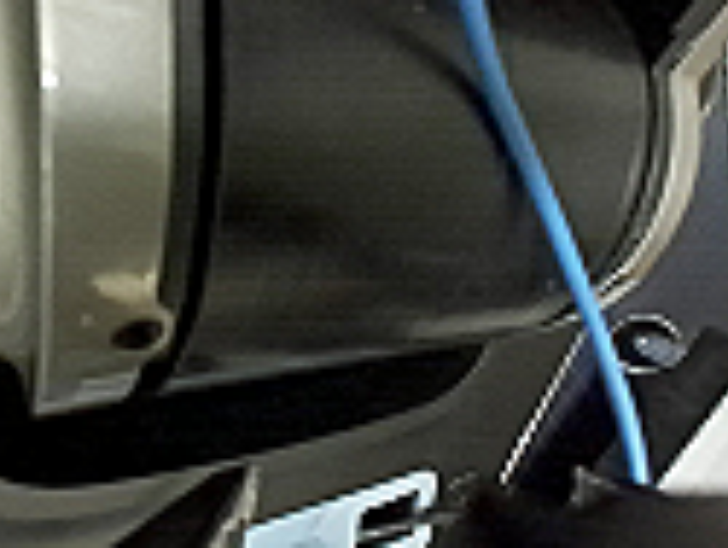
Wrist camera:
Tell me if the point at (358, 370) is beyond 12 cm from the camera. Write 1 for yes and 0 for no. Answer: 1
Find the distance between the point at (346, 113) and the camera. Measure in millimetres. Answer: 84 mm
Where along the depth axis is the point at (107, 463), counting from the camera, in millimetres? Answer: 146 mm
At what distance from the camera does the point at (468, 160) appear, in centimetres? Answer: 10.1 cm
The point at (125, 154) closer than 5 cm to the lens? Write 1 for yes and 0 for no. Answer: 0
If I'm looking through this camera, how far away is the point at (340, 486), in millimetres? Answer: 241 mm
